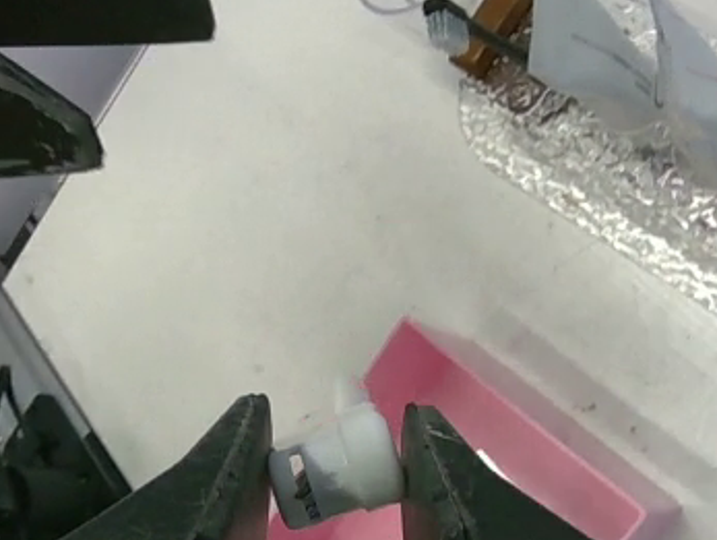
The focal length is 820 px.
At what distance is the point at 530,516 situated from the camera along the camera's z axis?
0.090m

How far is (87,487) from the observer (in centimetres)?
58.7

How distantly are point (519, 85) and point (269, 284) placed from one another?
0.219 meters

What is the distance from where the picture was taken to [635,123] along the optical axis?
14.20 inches

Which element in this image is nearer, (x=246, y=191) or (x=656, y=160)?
(x=656, y=160)

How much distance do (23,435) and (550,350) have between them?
43.5 centimetres

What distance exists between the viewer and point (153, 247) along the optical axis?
0.634 m

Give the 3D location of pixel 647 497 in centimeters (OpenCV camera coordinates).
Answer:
(12.8, 10.1, 35.6)

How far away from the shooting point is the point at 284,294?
0.551 metres

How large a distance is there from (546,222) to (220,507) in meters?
0.391

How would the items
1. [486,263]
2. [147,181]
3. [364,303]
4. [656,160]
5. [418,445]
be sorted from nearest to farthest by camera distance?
1. [418,445]
2. [656,160]
3. [486,263]
4. [364,303]
5. [147,181]

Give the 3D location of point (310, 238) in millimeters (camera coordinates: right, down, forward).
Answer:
(-32, -20, 549)

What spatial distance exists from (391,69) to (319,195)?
0.095m

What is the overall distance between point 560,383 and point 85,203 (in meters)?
0.445

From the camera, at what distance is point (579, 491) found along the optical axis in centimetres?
40.8

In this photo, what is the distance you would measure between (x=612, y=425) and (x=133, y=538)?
369 mm

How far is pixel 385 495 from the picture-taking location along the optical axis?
128 millimetres

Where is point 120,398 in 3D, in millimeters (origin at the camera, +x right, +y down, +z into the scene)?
(-182, 98, 617)

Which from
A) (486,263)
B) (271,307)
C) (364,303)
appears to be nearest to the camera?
(486,263)

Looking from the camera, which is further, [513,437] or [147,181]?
[147,181]

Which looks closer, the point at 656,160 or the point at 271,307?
the point at 656,160

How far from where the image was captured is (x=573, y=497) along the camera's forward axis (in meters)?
0.410

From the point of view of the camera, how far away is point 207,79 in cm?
64.2
